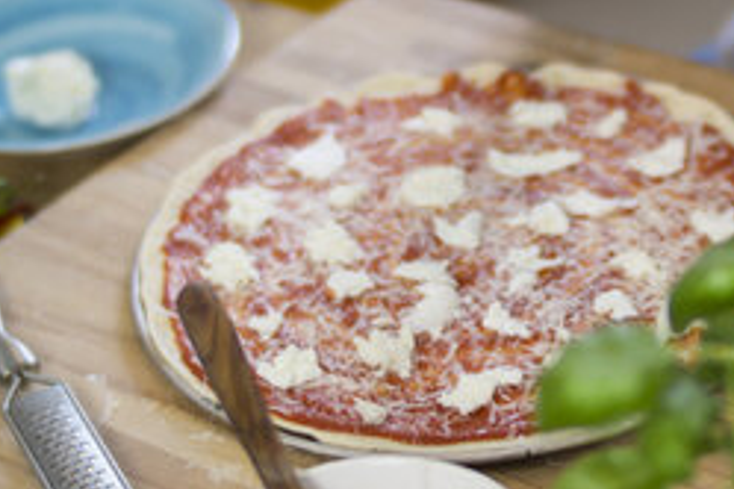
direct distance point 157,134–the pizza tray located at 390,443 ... 11.7 inches
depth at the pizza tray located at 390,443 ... 37.1 inches
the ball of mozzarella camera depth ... 47.0 inches
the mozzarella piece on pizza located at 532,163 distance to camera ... 43.5 inches
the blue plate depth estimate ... 50.6 inches
